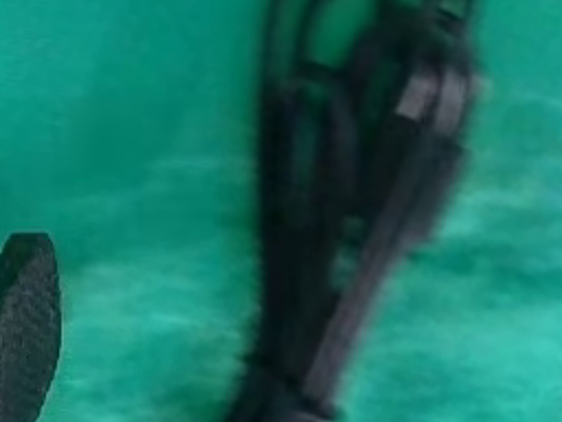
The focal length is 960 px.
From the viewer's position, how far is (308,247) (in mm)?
151

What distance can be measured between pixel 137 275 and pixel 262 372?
0.026 meters

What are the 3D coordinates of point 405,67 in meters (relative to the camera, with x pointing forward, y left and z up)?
(0.145, -0.019, 0.022)

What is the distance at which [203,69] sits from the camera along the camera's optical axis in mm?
143

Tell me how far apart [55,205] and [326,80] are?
0.149 ft

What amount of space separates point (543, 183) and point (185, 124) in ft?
0.191

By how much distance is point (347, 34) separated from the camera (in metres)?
0.144

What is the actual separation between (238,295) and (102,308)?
22 mm

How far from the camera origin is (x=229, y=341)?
15.6 cm

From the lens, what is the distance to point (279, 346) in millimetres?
156

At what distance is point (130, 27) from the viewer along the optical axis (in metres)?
0.140

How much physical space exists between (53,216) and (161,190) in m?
0.017

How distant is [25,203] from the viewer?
0.480ft

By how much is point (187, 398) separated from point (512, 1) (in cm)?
8.2

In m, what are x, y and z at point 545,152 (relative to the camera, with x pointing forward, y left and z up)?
(0.153, -0.042, 0.009)

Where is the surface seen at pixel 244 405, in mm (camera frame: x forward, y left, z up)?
(158, 6, -32)

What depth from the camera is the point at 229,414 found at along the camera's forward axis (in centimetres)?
15.8

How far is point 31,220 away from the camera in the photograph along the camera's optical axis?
0.483 ft
